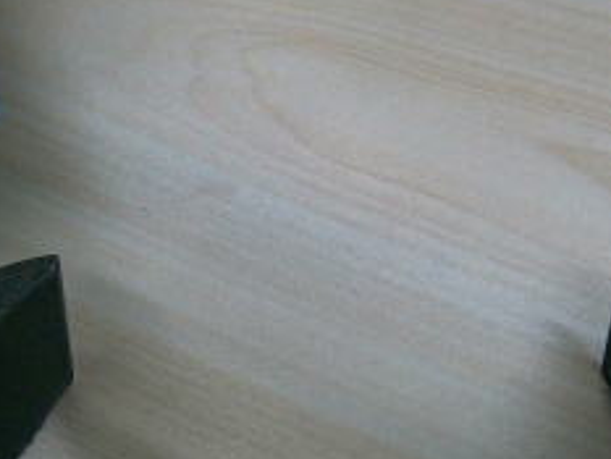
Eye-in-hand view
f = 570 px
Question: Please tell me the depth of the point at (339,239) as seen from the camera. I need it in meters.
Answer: 0.112

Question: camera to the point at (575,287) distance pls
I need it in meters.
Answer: 0.107

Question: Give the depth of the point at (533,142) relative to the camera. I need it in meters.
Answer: 0.122

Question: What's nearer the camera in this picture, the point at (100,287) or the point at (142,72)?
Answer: point at (100,287)

